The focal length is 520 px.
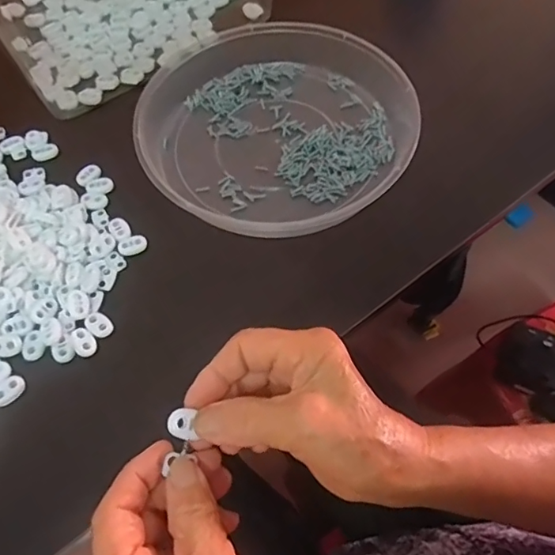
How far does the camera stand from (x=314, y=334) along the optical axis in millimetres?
267

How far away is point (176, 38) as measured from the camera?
54.4 centimetres

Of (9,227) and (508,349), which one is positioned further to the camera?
(508,349)

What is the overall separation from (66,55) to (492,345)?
605 millimetres

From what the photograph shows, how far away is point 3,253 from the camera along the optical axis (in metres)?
0.388

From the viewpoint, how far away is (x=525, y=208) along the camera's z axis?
1.317 m

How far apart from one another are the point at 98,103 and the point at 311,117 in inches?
8.12

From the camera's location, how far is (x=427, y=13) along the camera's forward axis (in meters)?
0.755

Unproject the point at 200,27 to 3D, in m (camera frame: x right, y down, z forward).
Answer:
(-0.082, -0.265, 0.552)

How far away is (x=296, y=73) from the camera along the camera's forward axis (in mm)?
514

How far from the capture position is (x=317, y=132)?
466mm

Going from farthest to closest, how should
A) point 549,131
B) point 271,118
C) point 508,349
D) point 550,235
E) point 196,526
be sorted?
point 550,235
point 549,131
point 508,349
point 271,118
point 196,526

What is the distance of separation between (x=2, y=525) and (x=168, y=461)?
1.591 feet

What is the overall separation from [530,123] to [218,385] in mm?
748

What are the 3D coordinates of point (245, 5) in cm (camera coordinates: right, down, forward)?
(-3.4, -29.3, 55.9)

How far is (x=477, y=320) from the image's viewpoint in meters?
1.232

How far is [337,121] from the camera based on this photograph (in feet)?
1.575

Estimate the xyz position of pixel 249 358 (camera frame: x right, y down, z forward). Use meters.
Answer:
(-0.015, 0.042, 0.271)

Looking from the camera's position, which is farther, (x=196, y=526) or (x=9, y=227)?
(x=9, y=227)

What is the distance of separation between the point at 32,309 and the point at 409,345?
970mm

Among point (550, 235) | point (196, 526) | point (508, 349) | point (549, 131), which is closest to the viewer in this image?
point (196, 526)

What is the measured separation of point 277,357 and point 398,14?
0.664 meters

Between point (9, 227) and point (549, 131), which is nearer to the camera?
point (9, 227)
